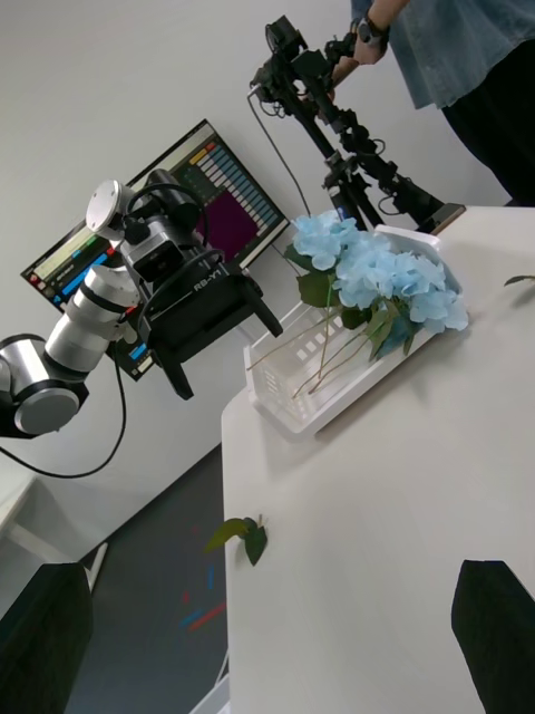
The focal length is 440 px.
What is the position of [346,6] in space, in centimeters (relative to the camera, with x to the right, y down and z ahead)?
(40.3, -168.8, 207.4)

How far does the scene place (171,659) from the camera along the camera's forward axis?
171.5 centimetres

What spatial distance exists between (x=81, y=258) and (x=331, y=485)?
177.3cm

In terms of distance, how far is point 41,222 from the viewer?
2.286 metres

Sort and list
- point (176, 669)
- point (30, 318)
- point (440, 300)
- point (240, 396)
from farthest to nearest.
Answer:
point (30, 318)
point (176, 669)
point (240, 396)
point (440, 300)

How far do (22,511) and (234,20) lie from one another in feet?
10.316

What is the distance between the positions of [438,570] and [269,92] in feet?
3.548

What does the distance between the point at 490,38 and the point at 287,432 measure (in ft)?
3.795

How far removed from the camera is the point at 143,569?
2416 mm

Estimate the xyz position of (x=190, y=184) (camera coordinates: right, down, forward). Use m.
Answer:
(-0.352, -0.854, 2.145)

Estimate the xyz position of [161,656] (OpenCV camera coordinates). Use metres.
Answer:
(-0.413, 1.222, 1.777)

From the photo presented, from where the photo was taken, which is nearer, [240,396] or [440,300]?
[440,300]

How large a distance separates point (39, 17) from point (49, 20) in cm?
4.3

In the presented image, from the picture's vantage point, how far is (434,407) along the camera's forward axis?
55.3 centimetres

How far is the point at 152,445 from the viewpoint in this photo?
110.83 inches

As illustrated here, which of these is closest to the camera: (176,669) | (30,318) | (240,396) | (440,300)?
(440,300)

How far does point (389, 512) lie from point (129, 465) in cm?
263.3

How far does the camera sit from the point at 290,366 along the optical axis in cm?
91.2

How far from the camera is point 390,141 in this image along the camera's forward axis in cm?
226.7

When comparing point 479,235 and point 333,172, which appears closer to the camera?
point 479,235

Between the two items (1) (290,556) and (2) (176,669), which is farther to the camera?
(2) (176,669)

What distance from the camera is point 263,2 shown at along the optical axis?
2.054 metres

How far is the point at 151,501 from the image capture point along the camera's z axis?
117.42 inches
